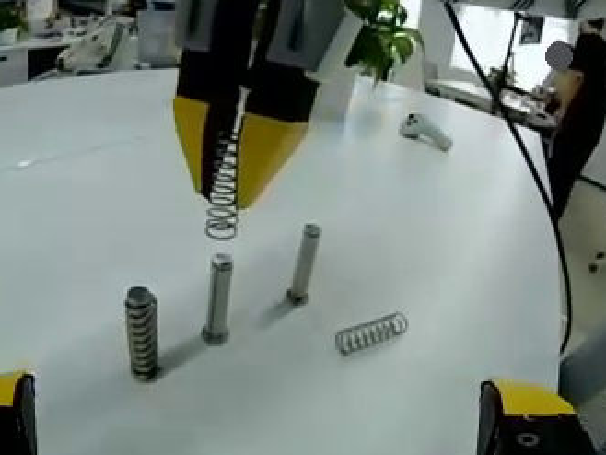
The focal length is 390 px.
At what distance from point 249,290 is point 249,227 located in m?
0.093

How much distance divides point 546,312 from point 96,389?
0.367 m

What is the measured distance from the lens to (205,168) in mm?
177

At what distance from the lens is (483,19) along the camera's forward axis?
4.456 metres

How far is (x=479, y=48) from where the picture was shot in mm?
4599

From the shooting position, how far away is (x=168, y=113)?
67.8cm

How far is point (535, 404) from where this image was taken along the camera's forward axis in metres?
0.088

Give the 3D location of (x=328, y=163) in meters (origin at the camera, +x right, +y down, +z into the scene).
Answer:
(0.038, -0.094, 0.565)

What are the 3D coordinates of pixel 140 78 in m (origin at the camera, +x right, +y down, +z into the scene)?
(-0.455, -0.421, 0.978)

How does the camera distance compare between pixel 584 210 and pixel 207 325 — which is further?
pixel 584 210

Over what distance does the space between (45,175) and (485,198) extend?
1.993 ft

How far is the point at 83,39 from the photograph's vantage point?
2.005 metres

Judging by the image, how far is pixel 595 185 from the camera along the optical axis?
409.2cm

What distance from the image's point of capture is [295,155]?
0.566m

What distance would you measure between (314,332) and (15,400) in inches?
7.79

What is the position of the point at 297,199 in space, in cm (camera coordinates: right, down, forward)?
(-0.6, -3.0, 43.0)

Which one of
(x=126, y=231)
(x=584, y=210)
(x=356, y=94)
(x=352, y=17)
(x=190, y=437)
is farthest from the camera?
(x=584, y=210)

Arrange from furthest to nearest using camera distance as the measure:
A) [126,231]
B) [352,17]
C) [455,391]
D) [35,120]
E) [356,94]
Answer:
[356,94], [35,120], [126,231], [455,391], [352,17]

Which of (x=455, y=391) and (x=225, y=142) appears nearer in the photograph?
(x=225, y=142)

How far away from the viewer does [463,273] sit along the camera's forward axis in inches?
13.81

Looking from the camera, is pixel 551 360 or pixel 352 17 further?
pixel 551 360

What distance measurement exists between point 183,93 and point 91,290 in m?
0.159

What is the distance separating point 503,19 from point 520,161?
4.891m
